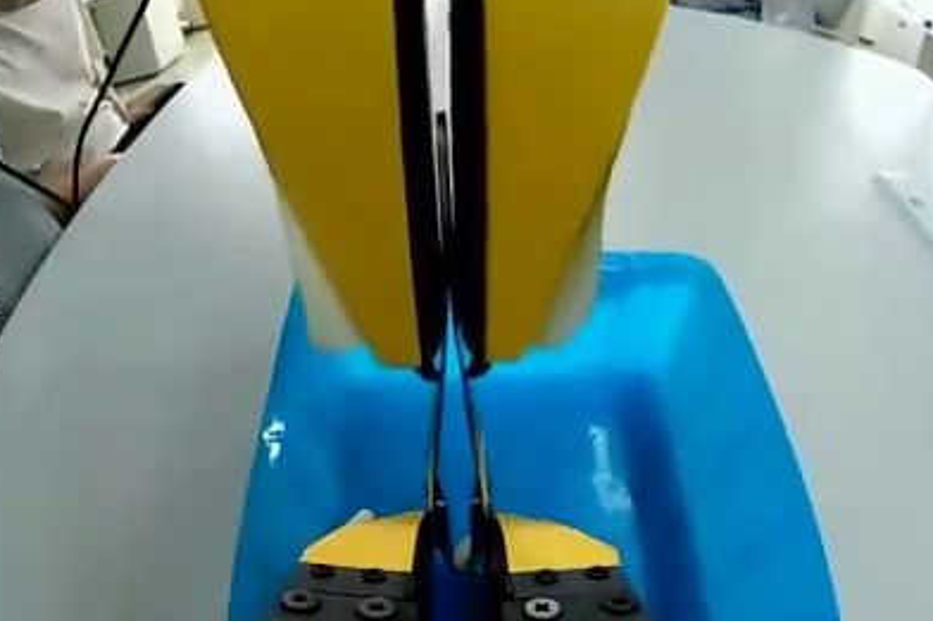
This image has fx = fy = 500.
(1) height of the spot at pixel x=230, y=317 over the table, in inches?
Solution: 0.0 in
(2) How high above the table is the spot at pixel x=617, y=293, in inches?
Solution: 1.6 in
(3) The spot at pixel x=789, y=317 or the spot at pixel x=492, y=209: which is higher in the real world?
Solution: the spot at pixel x=492, y=209
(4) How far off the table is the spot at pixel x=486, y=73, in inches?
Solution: 5.1 in
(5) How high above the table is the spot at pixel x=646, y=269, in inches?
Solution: 2.0 in
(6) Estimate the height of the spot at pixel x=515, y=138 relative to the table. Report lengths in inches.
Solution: 4.9 in
